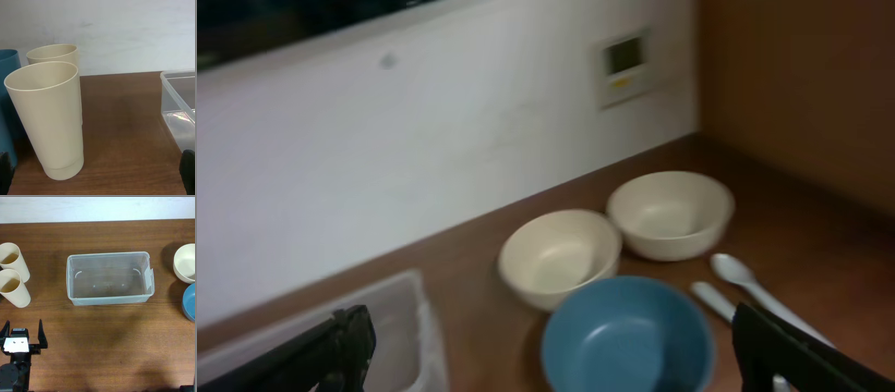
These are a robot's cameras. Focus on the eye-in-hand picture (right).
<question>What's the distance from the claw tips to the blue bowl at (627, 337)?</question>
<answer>36.5 cm</answer>
